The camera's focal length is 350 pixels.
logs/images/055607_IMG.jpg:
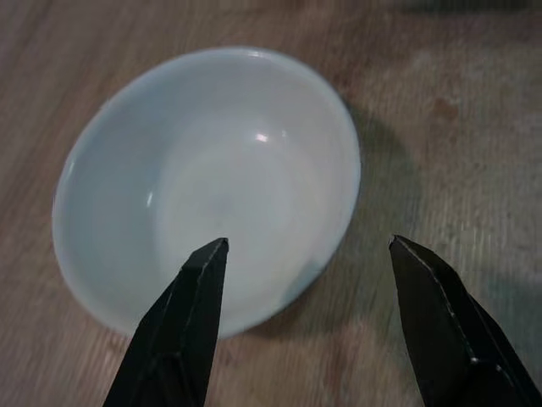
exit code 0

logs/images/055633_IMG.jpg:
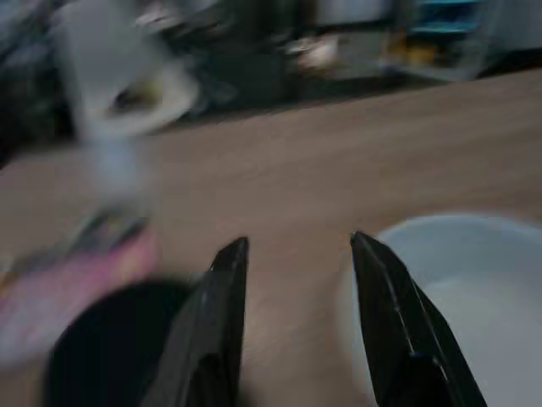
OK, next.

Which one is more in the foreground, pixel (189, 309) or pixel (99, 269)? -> pixel (189, 309)
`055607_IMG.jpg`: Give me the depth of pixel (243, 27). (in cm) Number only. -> 27.4
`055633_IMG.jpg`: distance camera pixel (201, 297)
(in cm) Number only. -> 7.6
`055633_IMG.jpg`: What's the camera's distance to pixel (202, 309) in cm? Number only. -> 7.3
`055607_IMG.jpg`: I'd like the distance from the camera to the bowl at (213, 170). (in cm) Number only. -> 21.1
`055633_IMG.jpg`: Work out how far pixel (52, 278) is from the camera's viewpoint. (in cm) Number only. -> 27.7
